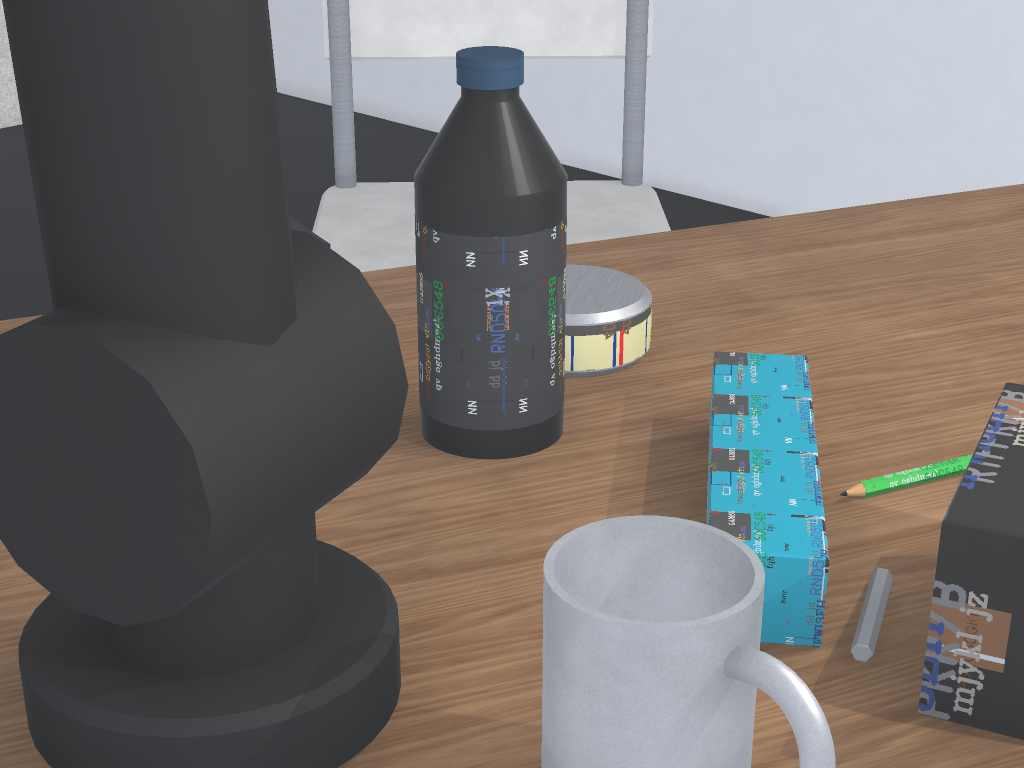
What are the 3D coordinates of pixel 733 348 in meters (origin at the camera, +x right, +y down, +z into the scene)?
(0.121, -0.019, 0.862)

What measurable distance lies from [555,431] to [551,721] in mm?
283

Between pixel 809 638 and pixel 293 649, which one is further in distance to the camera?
pixel 809 638

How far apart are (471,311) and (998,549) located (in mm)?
275

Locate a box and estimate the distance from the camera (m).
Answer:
[771,485], 0.629 m

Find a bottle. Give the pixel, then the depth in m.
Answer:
(491,270), 0.699 m

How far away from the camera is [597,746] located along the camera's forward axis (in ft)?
1.526

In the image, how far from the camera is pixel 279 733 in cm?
49.9

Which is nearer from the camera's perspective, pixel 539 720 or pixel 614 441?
pixel 539 720

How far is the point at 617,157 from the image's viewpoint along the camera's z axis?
372.8 centimetres

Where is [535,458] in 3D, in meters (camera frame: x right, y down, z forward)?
(0.011, 0.035, 0.738)

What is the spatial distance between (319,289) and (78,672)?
0.148 metres

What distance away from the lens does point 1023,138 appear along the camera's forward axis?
3008mm

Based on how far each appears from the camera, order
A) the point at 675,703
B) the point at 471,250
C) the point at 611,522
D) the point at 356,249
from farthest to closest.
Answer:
the point at 356,249 > the point at 471,250 > the point at 611,522 > the point at 675,703

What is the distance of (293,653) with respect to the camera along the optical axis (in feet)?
1.726

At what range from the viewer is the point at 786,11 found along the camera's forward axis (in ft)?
10.789

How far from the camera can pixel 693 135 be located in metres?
3.553

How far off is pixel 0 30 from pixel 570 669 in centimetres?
399.7

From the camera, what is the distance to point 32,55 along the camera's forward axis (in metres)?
0.445
